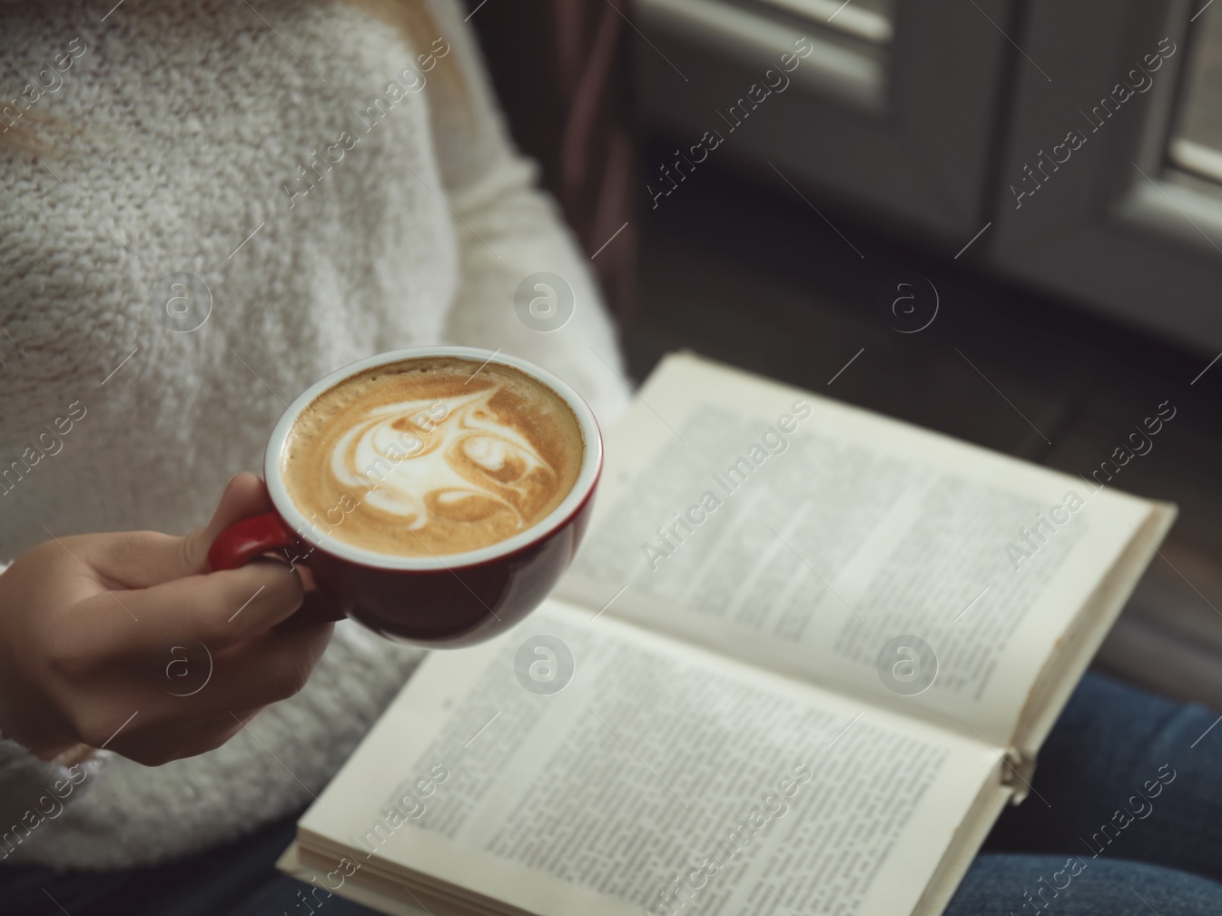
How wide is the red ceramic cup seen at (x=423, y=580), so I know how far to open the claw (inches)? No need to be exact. 3 in.
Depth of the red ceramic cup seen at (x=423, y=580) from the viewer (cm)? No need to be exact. 57 cm.
